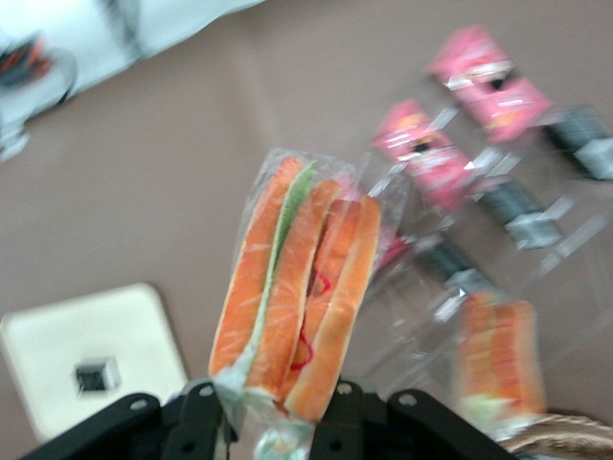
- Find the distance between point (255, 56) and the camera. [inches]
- 20.4 in.
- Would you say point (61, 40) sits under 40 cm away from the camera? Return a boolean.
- false
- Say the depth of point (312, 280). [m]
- It's about 0.130 m away.
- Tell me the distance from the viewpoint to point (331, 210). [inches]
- Estimated at 5.9 in.
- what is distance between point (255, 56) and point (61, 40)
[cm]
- Estimated: 32.8 cm.
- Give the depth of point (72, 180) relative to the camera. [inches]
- 24.8 in.
